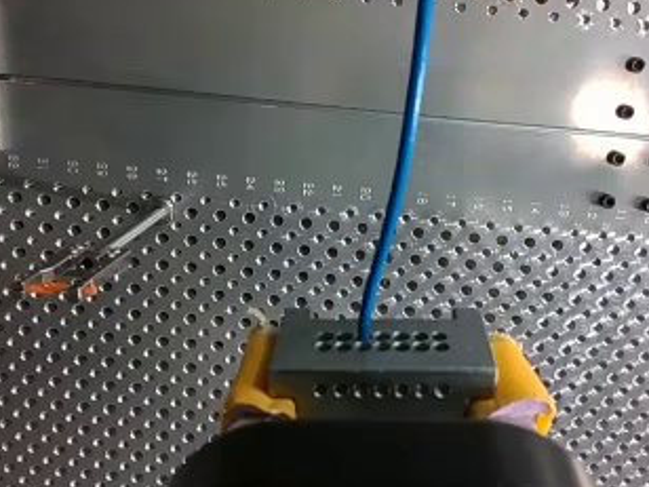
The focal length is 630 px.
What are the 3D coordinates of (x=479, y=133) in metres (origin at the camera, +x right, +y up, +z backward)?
(0.105, 0.074, -0.424)

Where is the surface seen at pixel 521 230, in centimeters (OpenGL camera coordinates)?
(14.0, 0.9, -44.1)

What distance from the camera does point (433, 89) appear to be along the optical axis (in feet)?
1.372

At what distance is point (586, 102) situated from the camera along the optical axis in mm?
413

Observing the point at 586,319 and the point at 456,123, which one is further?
the point at 586,319

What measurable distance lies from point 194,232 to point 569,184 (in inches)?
10.40

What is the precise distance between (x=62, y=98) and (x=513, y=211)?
0.313 m

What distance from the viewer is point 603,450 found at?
0.485 meters

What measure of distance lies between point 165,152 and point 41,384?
20.6 centimetres

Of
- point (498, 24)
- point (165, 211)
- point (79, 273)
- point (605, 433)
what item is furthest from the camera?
point (605, 433)

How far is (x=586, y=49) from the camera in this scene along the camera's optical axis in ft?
1.327

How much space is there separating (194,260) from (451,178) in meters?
0.191

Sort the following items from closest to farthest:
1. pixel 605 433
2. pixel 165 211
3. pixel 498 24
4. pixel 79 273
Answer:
pixel 79 273
pixel 498 24
pixel 165 211
pixel 605 433

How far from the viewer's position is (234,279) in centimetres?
46.5

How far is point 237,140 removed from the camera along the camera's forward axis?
0.436 metres

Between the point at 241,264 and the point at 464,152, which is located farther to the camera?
the point at 241,264

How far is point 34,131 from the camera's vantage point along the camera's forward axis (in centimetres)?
44.4

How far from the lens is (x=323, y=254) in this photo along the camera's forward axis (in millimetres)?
455

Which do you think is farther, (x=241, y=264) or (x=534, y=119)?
(x=241, y=264)

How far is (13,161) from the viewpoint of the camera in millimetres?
451

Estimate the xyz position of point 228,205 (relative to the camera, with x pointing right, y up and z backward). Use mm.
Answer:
(-66, 26, -450)

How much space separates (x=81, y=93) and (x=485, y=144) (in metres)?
0.270

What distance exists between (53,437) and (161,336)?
0.124 metres
